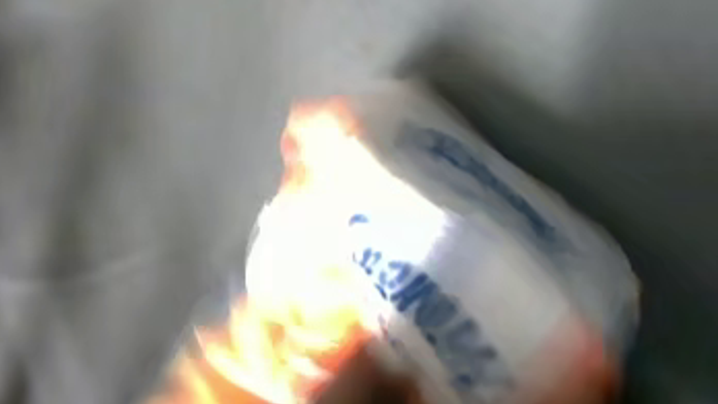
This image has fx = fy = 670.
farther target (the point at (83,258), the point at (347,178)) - the point at (83,258)
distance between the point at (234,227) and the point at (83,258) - 3.5 cm
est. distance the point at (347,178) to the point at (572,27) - 4.0 cm
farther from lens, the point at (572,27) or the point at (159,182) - the point at (159,182)
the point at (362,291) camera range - 8.8 cm
